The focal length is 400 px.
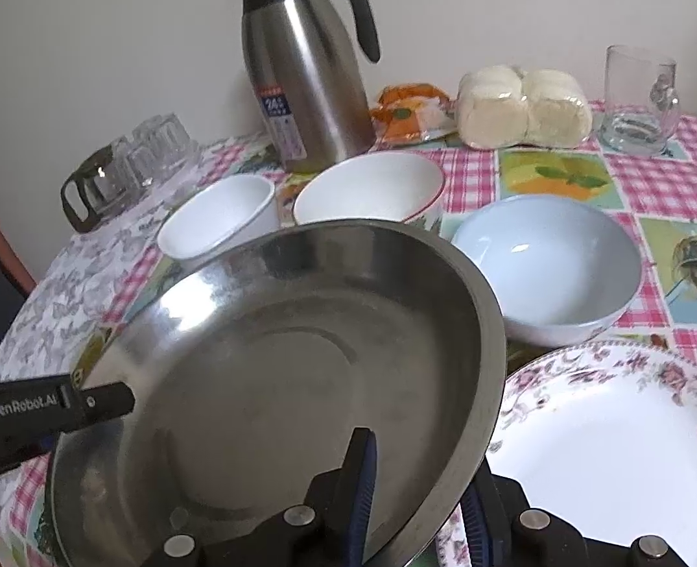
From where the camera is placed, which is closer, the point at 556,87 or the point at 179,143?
the point at 556,87

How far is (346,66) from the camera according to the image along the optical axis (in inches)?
15.96

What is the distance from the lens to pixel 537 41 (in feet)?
1.470

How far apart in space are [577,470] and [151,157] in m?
0.668

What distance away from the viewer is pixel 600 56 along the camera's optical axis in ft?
1.397

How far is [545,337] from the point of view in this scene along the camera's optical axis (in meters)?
0.177

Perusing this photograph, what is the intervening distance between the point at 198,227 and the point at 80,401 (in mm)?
251

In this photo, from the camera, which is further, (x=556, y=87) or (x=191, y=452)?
(x=556, y=87)

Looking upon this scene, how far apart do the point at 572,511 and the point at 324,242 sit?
19.6 cm

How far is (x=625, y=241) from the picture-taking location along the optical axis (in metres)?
0.197

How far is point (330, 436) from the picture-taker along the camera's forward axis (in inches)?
6.37

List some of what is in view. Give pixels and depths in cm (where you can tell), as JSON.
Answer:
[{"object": "floral plate", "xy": [629, 464], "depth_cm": 14.9}, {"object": "glass mug", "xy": [639, 101]}, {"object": "large steel plate", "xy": [286, 373], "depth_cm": 19.7}, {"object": "pale blue bowl", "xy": [545, 270], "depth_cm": 24.0}, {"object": "steel thermos jug", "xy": [305, 69], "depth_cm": 38.6}, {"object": "orange packet", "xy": [409, 111], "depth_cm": 42.7}]

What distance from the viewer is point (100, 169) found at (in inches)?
22.41

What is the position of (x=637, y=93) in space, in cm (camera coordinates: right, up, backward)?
(28.6, 21.5, -30.2)

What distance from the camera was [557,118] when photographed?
0.347 m

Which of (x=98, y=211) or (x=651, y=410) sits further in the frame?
(x=98, y=211)

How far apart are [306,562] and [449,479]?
42 millimetres

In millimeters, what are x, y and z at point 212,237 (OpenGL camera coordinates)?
(-138, 48, -387)
